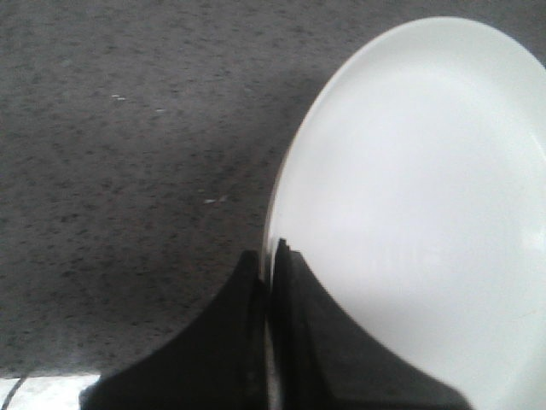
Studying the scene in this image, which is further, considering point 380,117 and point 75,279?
point 75,279

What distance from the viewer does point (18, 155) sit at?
221 millimetres

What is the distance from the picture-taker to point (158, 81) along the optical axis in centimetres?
25.3

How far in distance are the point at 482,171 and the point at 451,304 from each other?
0.064m

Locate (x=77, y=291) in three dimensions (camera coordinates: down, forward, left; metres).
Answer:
(0.054, 0.214, 0.100)

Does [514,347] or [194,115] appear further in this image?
[194,115]

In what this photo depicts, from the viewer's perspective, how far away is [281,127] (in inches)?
10.59

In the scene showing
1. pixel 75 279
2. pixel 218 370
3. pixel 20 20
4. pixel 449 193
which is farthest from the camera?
pixel 20 20

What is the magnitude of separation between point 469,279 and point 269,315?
0.406 ft

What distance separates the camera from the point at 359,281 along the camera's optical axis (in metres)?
0.175

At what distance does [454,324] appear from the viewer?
193 millimetres

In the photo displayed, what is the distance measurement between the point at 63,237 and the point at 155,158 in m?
0.063

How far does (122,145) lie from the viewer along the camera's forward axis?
0.238 meters

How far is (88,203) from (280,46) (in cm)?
15.7

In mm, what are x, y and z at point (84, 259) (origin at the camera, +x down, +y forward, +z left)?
(38, 219, 98)

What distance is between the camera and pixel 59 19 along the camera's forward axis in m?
0.245

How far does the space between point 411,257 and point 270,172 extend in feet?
0.344

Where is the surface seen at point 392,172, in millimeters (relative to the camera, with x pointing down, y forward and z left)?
(-6, 182, -52)

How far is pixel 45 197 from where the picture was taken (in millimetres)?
220

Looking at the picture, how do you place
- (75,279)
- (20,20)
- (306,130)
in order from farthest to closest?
(20,20), (75,279), (306,130)

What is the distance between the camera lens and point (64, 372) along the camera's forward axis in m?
0.205

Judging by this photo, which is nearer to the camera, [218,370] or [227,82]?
[218,370]

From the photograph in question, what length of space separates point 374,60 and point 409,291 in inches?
3.94
